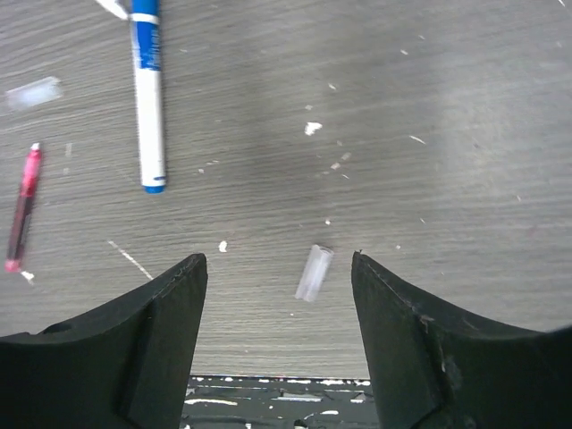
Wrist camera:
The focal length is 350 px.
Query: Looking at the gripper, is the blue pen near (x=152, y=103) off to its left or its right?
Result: The answer is left.
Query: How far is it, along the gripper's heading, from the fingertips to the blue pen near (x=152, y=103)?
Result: Close to 4.8 inches.
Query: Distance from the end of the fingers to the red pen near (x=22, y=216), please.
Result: That's about 9.9 inches.
